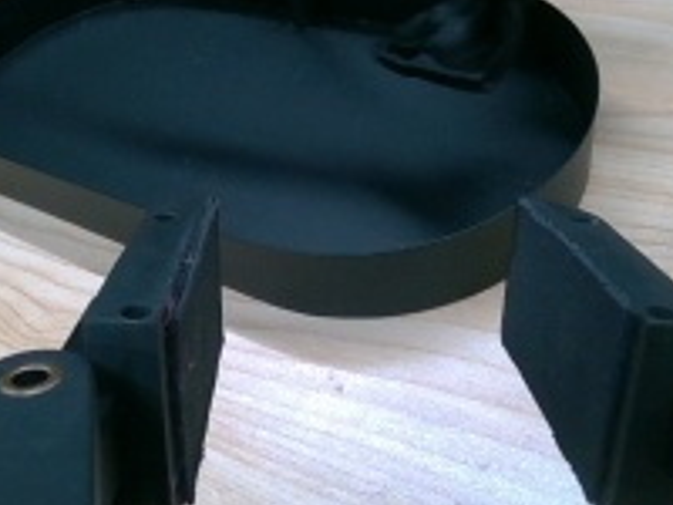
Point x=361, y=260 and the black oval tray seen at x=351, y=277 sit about 0.9 centimeters from each other.
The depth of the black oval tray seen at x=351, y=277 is 20.8 centimeters.
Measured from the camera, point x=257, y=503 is 19.0 centimeters away.
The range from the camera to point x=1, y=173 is 27.1 centimeters.
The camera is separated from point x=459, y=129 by 27.1 centimeters.
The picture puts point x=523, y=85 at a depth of 28.0 centimeters.
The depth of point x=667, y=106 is 26.5 centimeters.
